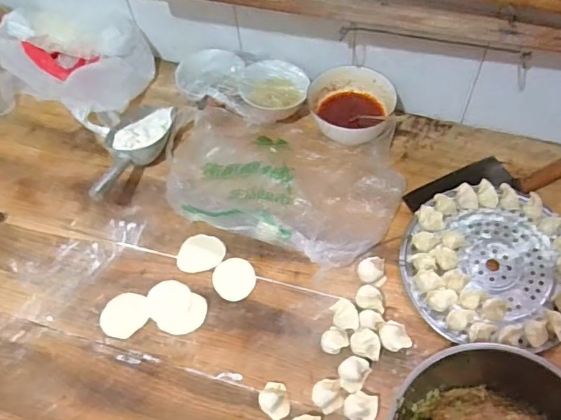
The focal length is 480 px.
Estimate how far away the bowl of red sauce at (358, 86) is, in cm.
79.6
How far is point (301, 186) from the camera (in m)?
0.721
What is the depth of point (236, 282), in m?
0.679
